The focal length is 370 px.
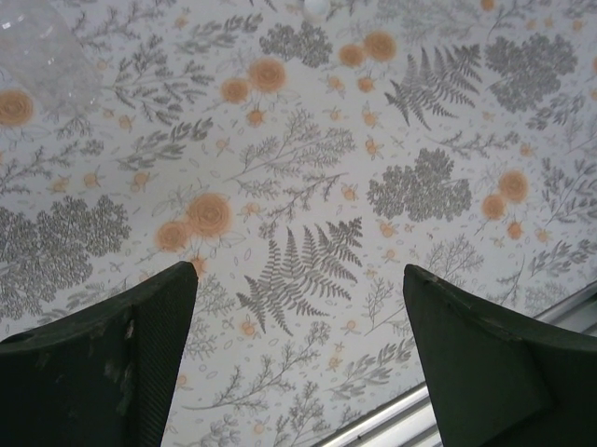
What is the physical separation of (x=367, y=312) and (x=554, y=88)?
1.298 ft

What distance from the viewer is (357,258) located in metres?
0.399

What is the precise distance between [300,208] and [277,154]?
0.065m

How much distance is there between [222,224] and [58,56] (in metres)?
0.221

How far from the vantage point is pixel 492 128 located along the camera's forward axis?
45.5cm

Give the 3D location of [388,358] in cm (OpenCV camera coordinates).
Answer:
(10.0, 14.3, 38.9)

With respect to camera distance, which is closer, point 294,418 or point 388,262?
point 294,418

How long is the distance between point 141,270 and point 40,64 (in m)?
0.213

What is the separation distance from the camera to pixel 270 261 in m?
0.382

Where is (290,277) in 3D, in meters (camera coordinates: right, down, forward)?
(-0.005, 0.055, 0.383)

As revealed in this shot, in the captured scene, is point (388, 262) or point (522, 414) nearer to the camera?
point (522, 414)

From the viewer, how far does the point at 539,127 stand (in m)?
0.468

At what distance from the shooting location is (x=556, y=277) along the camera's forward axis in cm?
44.0

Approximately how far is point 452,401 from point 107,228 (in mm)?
348

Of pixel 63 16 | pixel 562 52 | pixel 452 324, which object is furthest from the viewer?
pixel 562 52

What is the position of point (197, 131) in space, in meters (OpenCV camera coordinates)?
(-0.104, -0.099, 0.389)

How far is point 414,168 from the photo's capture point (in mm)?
427

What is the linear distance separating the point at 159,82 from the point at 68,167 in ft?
0.419

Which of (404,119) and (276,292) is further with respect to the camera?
(404,119)

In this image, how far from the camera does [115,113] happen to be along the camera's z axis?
377 millimetres

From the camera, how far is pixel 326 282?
38.9 cm

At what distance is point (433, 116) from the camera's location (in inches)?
17.43

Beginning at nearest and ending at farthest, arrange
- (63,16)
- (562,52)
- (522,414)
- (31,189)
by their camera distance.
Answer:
(522,414) → (31,189) → (63,16) → (562,52)
